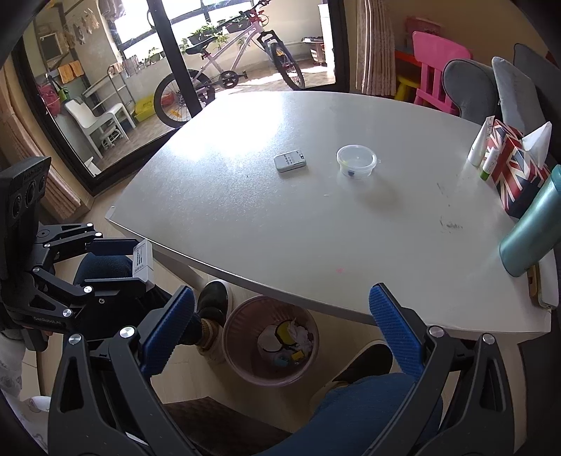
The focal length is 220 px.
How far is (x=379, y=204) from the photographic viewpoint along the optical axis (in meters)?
0.266

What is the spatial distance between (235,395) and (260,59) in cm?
301.0

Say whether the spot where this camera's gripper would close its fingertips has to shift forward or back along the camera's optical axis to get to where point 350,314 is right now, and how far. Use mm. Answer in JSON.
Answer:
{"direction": "forward", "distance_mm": 75}

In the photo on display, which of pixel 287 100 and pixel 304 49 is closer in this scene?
pixel 287 100

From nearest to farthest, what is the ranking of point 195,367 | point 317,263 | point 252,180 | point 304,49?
point 317,263
point 252,180
point 195,367
point 304,49

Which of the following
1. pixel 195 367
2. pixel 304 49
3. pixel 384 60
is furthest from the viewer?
pixel 304 49

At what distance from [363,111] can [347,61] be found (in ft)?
4.027

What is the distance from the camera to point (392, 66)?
939 mm

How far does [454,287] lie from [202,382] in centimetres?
72.5

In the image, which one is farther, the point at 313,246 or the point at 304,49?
the point at 304,49

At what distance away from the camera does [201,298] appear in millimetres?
654

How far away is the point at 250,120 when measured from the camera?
1.522ft

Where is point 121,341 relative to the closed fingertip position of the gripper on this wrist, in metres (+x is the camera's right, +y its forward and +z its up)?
(-0.062, -0.073, -0.007)

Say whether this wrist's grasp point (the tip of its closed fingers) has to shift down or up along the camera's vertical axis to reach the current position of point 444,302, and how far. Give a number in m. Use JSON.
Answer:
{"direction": "down", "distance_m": 0.047}

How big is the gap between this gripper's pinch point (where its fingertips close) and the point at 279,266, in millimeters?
114

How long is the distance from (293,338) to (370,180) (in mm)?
465

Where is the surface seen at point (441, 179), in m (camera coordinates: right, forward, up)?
(0.260, 0.273, 0.078)

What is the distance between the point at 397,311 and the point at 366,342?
0.591m

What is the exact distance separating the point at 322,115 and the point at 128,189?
18.63 inches

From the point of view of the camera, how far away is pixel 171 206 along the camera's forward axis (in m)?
0.338

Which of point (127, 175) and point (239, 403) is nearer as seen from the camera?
point (239, 403)

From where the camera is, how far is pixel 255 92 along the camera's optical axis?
1.925 ft

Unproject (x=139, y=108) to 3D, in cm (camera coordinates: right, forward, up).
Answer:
(-185.2, 207.1, 155.6)

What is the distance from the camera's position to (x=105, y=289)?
11.5 cm

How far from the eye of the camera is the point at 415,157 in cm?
30.8

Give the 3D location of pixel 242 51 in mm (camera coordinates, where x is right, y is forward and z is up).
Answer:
(-289, 1202, 1314)

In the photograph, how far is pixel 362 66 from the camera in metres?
1.043
